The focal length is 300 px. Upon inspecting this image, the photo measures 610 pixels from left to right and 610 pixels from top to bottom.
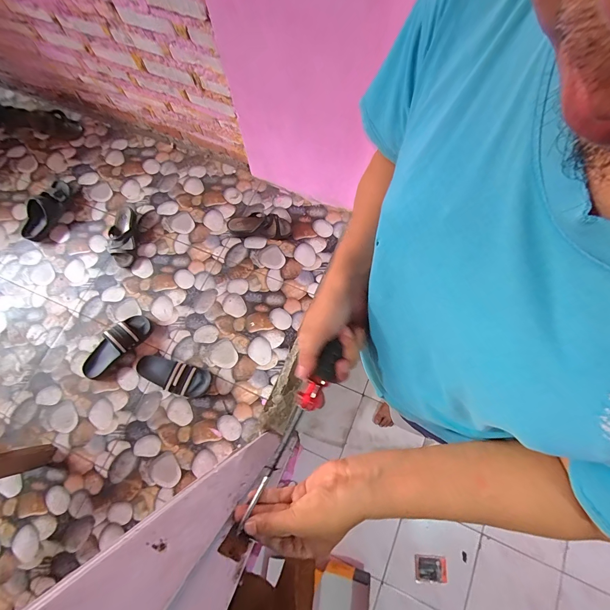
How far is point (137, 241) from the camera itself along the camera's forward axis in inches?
44.96

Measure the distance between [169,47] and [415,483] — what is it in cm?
114.4

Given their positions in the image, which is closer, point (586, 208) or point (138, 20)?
point (586, 208)

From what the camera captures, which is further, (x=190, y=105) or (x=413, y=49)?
(x=190, y=105)

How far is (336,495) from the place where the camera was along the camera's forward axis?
31.0 cm

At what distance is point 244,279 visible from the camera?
3.630 feet

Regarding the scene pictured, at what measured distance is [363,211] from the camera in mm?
416

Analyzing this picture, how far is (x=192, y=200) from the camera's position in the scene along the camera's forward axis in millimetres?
1194

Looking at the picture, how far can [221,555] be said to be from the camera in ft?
0.952

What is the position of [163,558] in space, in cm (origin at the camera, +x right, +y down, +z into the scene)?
(-11.1, 19.8, 23.6)

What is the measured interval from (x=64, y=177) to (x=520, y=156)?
63.54 inches

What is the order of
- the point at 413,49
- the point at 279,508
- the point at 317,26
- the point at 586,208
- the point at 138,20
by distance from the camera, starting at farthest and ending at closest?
the point at 138,20
the point at 317,26
the point at 279,508
the point at 413,49
the point at 586,208

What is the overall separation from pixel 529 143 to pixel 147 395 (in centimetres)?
112.9

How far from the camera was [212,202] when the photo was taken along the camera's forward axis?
3.911 feet

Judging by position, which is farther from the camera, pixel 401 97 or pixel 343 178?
pixel 343 178

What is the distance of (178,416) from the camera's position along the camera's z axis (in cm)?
98.6

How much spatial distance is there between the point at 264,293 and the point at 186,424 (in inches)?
19.76

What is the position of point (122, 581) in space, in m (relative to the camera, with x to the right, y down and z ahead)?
(-0.120, 0.182, 0.199)

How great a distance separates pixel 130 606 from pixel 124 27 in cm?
118.2

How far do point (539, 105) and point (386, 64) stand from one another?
226mm

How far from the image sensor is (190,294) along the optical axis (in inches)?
43.37

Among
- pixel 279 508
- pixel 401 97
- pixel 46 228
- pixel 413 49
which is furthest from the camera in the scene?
pixel 46 228

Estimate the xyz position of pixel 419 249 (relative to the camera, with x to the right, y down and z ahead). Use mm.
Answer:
(100, -48, 266)
